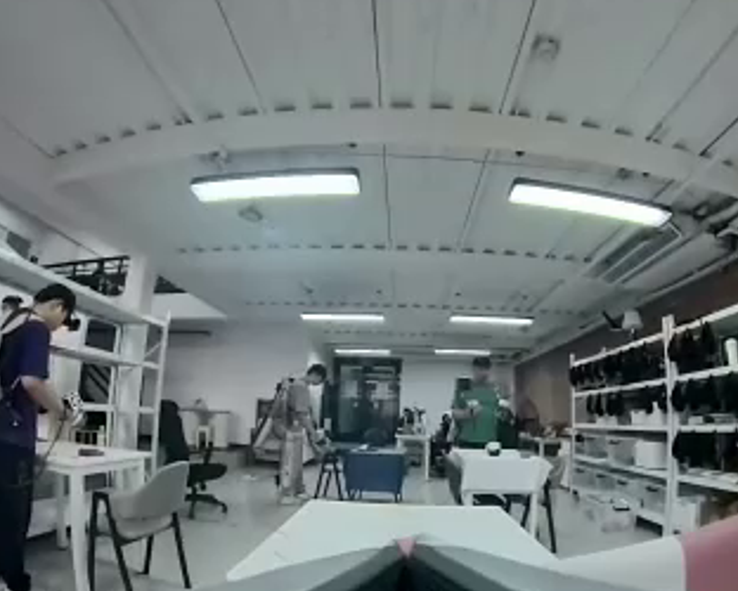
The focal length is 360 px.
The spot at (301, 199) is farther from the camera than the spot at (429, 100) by 1.15 m.
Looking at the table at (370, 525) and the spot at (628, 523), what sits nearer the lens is the table at (370, 525).
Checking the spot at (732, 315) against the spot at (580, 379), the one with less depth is the spot at (732, 315).
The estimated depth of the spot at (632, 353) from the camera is 3.10 m.
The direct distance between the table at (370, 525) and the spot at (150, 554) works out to 1.82 m.
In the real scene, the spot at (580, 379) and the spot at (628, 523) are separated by 2.05 m, point to point.
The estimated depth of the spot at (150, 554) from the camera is 1.66 m.
